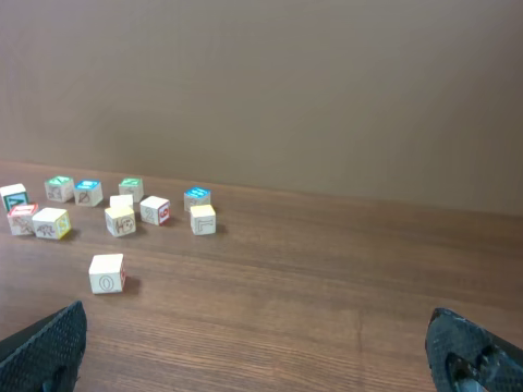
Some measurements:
The distance separating the pale cube at (106, 270) from the fingertips is 30.8 centimeters.
The remaining forward travel before the fingers are even with the blue-trimmed cube at (198, 195) is 41.0 centimeters.
Measured against the claw, the blue-trimmed cube at (198, 195) lies left.
